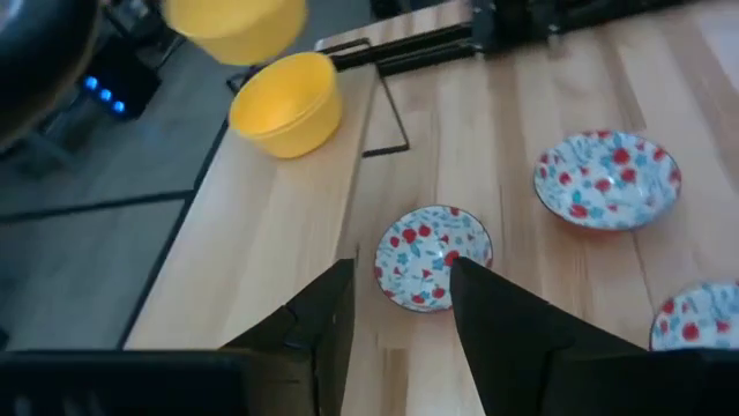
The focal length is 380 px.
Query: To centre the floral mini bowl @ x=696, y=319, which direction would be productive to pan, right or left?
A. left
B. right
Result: B
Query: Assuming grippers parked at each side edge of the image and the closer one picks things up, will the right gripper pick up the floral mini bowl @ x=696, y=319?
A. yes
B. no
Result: A
